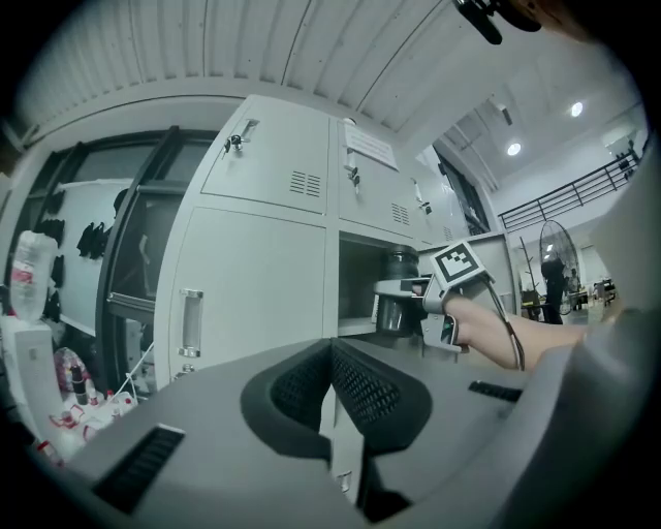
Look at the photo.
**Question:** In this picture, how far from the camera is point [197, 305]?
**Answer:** 20.6 centimeters

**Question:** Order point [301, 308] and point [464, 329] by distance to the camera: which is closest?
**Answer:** point [464, 329]

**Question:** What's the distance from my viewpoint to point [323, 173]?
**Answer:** 36.7 centimeters

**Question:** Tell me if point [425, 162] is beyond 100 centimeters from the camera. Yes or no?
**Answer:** yes

